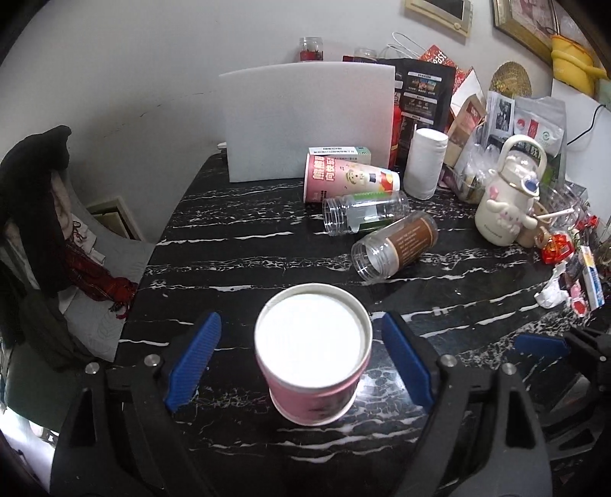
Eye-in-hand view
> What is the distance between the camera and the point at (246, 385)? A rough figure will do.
Somewhere near 20 centimeters.
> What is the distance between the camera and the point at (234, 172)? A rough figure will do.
Somewhere near 48 centimeters.
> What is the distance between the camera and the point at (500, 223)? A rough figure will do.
Somewhere near 27 centimeters.
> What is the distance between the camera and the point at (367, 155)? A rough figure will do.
Somewhere near 41 centimeters.
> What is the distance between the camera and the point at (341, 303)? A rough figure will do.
Somewhere near 12 centimeters.
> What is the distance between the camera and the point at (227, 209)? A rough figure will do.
Somewhere near 42 centimeters.
